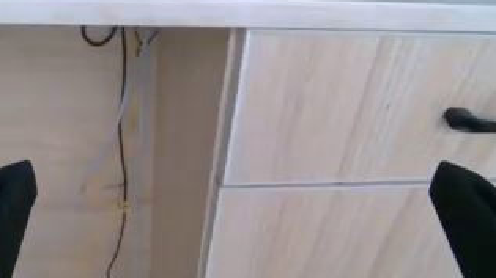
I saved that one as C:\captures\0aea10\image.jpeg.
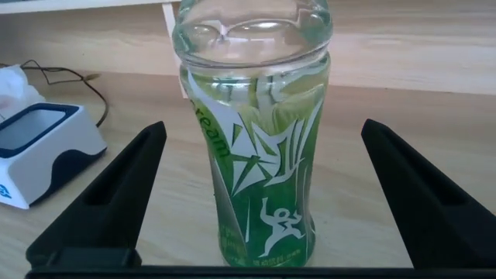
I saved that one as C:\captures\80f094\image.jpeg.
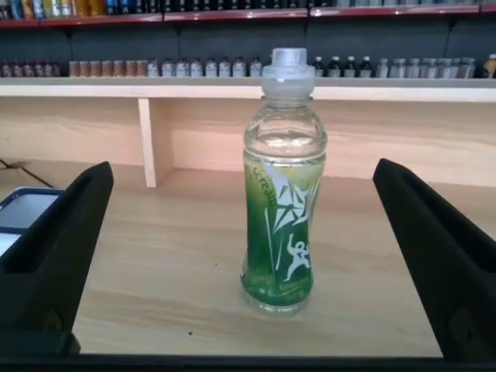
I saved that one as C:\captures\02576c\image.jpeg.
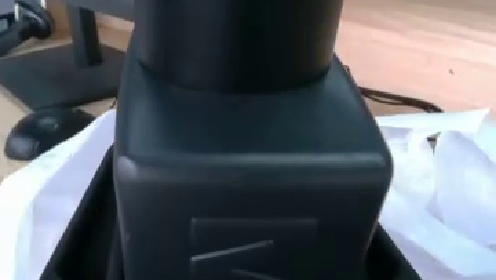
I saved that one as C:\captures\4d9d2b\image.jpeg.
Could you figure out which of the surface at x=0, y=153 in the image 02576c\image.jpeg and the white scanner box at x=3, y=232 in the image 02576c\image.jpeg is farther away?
surface at x=0, y=153 in the image 02576c\image.jpeg
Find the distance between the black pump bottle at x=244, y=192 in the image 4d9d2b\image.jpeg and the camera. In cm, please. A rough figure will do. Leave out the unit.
6
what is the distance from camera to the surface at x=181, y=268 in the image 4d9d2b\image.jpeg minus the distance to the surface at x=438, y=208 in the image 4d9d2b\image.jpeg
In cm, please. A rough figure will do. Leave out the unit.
-23
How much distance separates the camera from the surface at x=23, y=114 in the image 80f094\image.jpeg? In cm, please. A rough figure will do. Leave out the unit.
33
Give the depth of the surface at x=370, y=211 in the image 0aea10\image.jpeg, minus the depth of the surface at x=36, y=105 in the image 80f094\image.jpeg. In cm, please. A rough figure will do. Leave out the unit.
10
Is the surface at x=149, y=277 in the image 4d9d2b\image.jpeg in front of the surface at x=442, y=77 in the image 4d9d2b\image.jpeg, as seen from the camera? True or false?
true
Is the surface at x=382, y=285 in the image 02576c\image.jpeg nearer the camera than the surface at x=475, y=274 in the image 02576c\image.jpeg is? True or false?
false
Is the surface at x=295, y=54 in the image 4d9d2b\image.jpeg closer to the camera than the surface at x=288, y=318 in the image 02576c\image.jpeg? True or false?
true
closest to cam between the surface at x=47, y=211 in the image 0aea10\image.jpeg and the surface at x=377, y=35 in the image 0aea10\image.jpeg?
surface at x=377, y=35 in the image 0aea10\image.jpeg
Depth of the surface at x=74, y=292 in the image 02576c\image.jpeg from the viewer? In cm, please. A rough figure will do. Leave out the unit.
9
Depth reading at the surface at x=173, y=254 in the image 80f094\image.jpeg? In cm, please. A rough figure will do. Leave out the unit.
24
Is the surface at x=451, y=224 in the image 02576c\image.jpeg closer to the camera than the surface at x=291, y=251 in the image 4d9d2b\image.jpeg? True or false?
false
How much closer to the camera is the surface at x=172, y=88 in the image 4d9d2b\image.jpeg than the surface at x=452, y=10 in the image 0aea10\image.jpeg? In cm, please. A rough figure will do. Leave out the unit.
27
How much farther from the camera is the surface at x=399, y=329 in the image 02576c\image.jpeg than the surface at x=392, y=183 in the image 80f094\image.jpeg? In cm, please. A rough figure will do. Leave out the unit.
26
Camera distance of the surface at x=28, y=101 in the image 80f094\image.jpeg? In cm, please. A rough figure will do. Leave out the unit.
45
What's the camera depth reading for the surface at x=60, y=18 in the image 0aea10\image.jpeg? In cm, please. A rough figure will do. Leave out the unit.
29
